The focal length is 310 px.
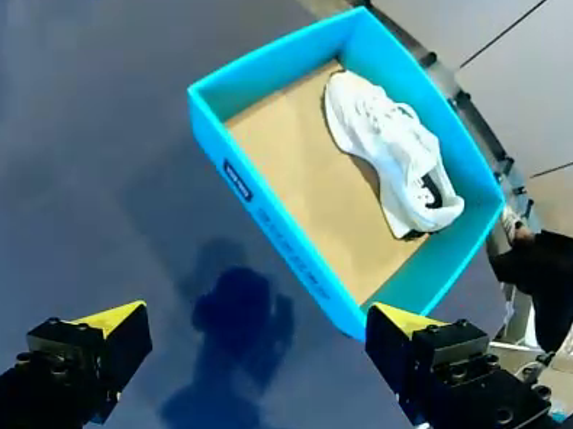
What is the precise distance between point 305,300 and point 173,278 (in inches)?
7.59

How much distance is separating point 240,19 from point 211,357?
0.57 meters

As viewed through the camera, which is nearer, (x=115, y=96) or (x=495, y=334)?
(x=115, y=96)

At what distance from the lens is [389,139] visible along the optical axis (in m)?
0.39

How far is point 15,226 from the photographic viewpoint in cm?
34.1

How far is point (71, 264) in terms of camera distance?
363 millimetres

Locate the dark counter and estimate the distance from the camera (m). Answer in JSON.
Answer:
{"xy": [66, 131], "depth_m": 0.380}

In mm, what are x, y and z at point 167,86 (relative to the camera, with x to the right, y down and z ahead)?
(-188, -205, 430)

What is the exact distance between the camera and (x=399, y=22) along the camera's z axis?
1.45m

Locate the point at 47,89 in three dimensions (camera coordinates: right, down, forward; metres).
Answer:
(-0.412, -0.215, 0.376)

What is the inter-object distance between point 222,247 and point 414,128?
0.33m

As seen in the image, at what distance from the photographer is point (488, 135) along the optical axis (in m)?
1.64

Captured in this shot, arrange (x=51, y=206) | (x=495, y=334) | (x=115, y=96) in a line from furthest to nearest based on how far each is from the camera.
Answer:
(x=495, y=334)
(x=115, y=96)
(x=51, y=206)

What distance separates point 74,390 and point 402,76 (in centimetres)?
49.7

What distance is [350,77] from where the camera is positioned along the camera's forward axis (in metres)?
0.43

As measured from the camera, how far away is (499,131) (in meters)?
1.49

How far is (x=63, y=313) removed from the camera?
0.35m

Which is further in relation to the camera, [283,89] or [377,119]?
[283,89]
